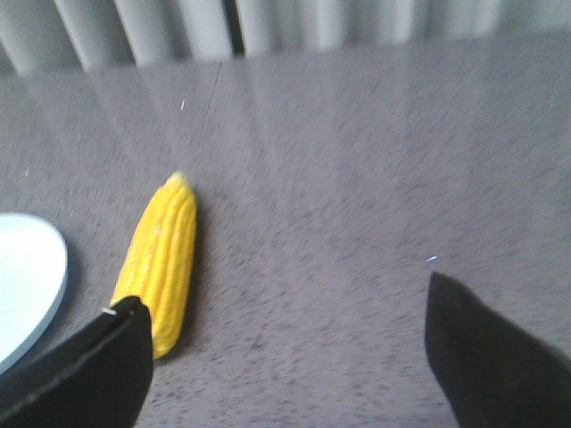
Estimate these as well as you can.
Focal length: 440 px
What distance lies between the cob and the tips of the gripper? 22 cm.
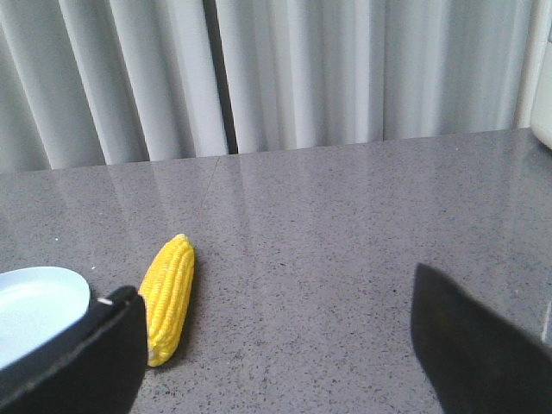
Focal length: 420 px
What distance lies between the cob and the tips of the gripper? 30 cm.
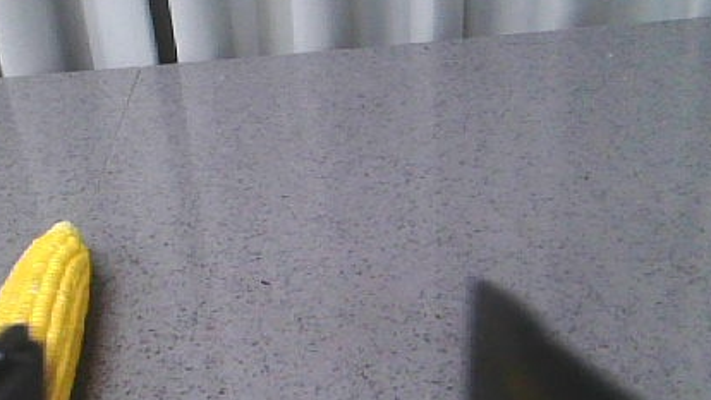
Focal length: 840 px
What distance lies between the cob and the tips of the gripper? 33 cm.
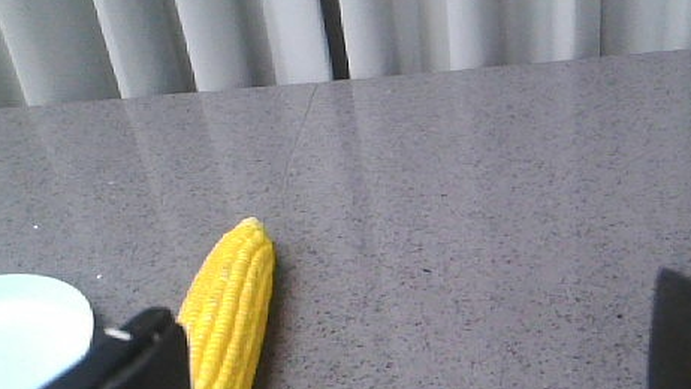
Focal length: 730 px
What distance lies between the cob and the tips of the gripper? 30 cm.
